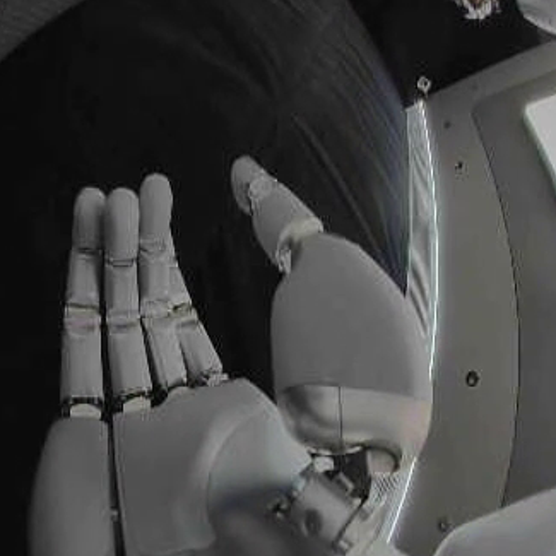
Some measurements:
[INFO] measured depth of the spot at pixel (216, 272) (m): 0.595
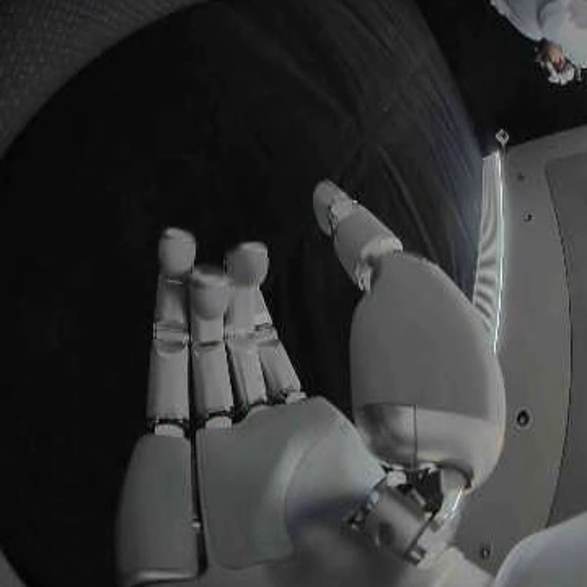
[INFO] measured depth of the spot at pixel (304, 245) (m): 0.642
